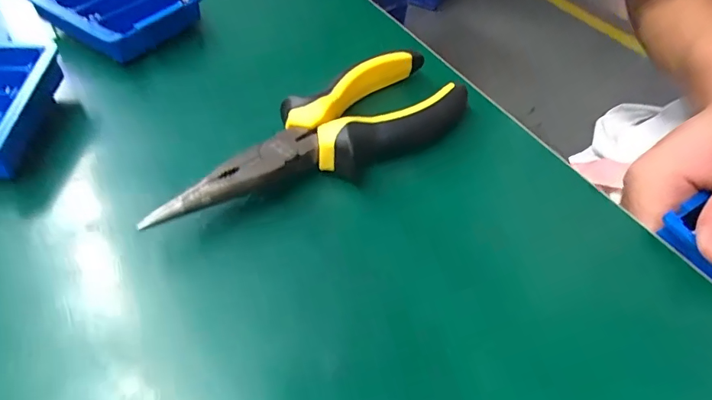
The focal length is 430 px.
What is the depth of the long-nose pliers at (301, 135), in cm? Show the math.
Edges: (157, 224), (451, 83)
Real size across the line of sight ≈ 13.9 cm
Size in the image = √((451 − 157)² + (224 − 83)²) = 326 px
Depth = focal length × real size ÷ size in the image = 430 × 13.9 ÷ 326 = 18.3 cm
